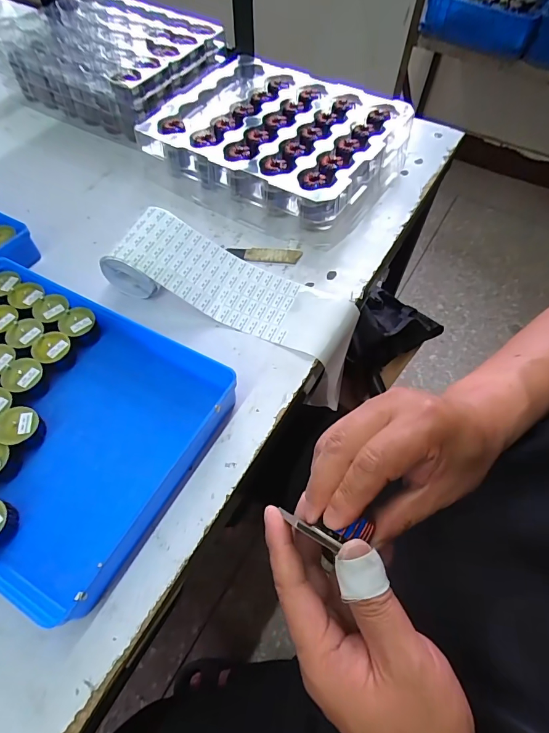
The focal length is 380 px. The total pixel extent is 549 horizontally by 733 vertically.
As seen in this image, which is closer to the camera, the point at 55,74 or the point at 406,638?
the point at 406,638

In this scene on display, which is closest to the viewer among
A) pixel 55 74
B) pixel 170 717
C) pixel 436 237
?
pixel 170 717

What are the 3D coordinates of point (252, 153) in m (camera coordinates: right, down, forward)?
(-0.028, -0.268, 0.506)

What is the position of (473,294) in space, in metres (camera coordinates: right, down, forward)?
(0.743, -0.265, 1.449)

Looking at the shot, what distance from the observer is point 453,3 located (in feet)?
3.895

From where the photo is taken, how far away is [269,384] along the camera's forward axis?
0.385 meters

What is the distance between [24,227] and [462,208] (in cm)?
174.4

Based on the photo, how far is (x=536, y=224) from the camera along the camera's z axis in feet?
5.490

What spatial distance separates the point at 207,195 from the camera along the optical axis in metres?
0.535

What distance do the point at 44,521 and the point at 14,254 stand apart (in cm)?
32.4

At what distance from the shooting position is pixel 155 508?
320 millimetres

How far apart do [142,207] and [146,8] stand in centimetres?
43.1

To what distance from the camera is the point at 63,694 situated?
0.821 feet

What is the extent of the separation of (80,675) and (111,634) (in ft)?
0.100

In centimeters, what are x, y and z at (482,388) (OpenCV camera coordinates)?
(15.4, 1.7, 28.3)

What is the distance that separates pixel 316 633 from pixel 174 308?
346 millimetres

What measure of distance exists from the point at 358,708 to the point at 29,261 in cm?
53.7

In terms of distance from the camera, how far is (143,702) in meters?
0.794

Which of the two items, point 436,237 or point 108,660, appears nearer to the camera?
point 108,660

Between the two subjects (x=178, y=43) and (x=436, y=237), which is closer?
(x=178, y=43)

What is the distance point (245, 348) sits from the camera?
409mm

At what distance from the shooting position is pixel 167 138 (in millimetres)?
519

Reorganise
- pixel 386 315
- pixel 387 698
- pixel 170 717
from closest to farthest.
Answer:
pixel 387 698 < pixel 170 717 < pixel 386 315
